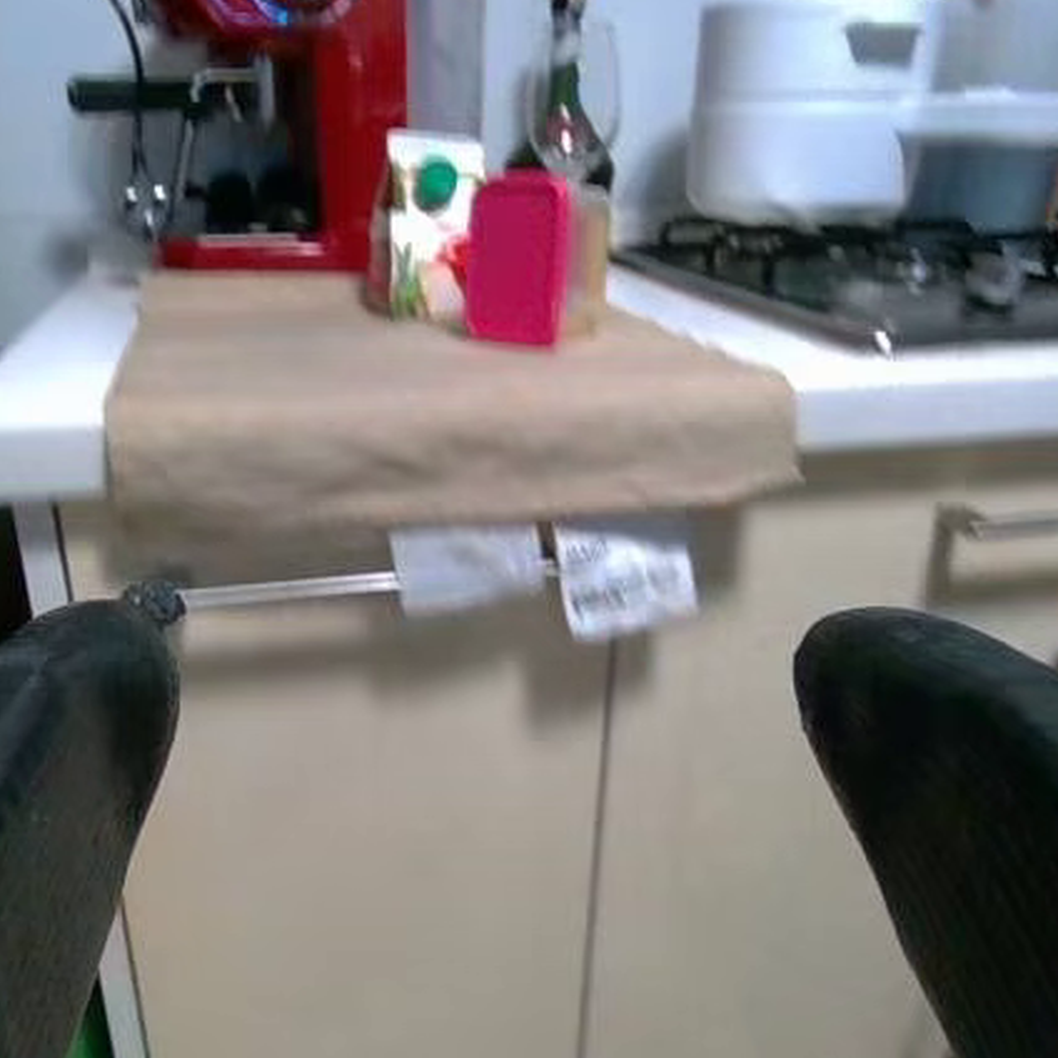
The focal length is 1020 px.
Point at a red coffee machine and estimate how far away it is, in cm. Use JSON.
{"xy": [298, 23], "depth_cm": 72.6}
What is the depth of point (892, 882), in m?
0.09
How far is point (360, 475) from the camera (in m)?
0.47
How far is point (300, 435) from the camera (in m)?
0.46
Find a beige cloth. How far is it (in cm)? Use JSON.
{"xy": [270, 405], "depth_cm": 46.6}
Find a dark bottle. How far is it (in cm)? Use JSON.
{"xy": [565, 106], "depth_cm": 89.2}
